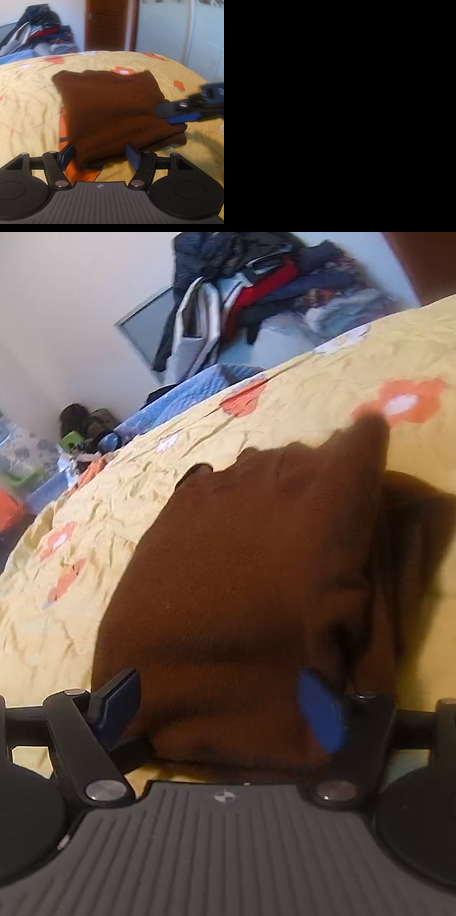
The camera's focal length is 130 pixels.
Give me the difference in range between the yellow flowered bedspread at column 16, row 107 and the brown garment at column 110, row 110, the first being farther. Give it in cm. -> 4.7
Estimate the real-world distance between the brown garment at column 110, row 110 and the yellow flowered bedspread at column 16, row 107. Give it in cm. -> 21.7
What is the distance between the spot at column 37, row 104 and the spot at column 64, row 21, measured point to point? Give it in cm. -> 230.7
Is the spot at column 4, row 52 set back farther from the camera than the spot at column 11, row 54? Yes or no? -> yes
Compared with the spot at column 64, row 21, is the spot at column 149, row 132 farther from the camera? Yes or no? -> no
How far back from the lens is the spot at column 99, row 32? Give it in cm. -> 218.2
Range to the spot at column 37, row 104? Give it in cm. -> 24.6
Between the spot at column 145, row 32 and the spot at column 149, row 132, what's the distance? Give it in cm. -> 148.0
